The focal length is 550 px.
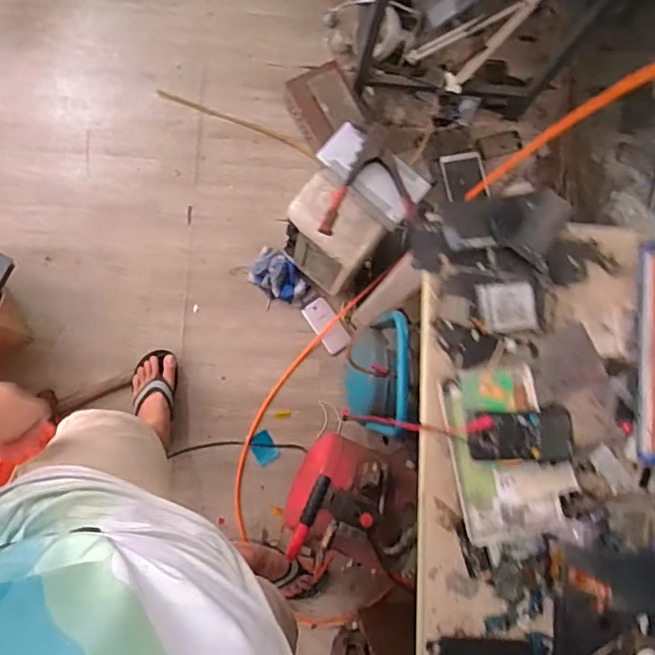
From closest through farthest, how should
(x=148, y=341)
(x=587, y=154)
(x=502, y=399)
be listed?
1. (x=502, y=399)
2. (x=148, y=341)
3. (x=587, y=154)

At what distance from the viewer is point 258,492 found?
4.542 feet

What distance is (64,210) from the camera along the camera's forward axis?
4.718 ft

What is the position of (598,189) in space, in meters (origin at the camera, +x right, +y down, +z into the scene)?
(0.784, -0.399, 1.589)

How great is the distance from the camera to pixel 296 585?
1.327 metres

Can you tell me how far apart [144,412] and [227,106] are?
858 millimetres

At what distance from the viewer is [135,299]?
1422mm

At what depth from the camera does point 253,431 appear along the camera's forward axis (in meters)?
1.400

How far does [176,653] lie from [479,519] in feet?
1.545

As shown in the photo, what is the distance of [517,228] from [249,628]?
58.8 centimetres

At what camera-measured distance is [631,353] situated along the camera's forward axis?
73.7cm

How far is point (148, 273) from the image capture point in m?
1.433

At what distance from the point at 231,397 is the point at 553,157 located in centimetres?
113.9

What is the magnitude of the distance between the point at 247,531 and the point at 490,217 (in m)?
0.990

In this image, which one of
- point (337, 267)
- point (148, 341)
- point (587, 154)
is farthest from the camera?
point (587, 154)

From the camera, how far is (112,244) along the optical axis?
4.721ft

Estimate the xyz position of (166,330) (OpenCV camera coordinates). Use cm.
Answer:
(-41.5, 0.7, 141.6)

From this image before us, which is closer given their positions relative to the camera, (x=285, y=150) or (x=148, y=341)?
(x=148, y=341)

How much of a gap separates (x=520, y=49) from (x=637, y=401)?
1286 millimetres

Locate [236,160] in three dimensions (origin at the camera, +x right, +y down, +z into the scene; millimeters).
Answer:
(-252, -462, 1524)

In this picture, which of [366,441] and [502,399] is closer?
[502,399]

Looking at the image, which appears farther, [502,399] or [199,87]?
[199,87]

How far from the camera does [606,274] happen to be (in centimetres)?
75.7
